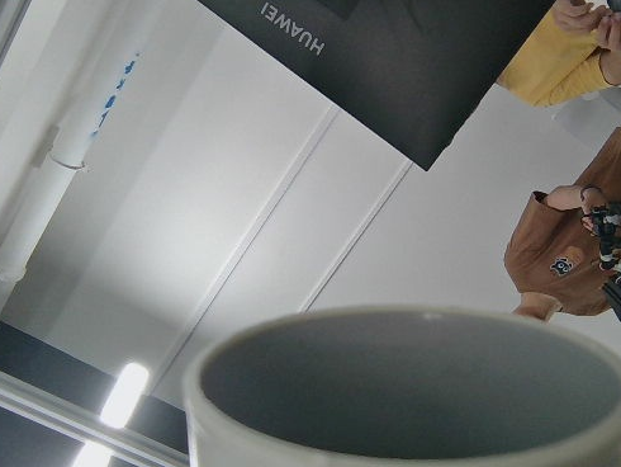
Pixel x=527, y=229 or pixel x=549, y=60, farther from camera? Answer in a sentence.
The more distant is pixel x=527, y=229.
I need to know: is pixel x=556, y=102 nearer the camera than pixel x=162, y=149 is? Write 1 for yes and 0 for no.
1
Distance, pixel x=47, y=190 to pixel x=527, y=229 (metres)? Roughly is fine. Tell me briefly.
Looks like 1.9m.
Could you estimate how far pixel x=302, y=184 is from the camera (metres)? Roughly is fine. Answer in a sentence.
Its depth is about 2.8m.
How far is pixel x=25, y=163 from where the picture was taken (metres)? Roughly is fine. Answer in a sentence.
The camera is 2.4m from pixel x=25, y=163.
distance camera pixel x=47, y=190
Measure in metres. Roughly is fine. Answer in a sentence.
I'd say 2.4m.
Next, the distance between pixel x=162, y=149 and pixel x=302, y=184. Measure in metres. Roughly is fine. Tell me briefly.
About 0.7m apart.
